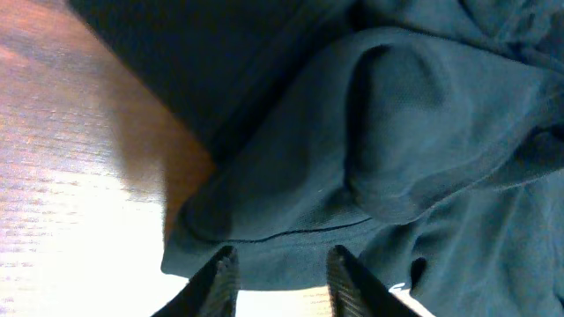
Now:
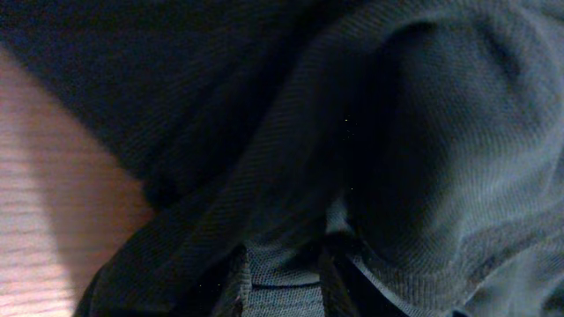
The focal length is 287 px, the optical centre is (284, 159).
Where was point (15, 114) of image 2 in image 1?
[102, 99]
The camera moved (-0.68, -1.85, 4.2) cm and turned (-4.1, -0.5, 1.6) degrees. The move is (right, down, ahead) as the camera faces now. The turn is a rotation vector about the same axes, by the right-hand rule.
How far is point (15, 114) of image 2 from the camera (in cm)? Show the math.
In image 1: (102, 99)
Lens distortion: small
Without the rotation = (102, 99) rotated by (4.1, 0.5, -1.6) degrees = (101, 83)
Shift in x = 101 − 15 = 86 px
Pixels from centre = 101 − 284 = -183 px
Depth = (focal length × move right − pixels from centre × move ahead) / shift = (287 × (-0.68) − (-183) × 4.2) / 86 = (-195.16 − (-768.6)) / 86 = 573.44 / 86 = 6.7 cm
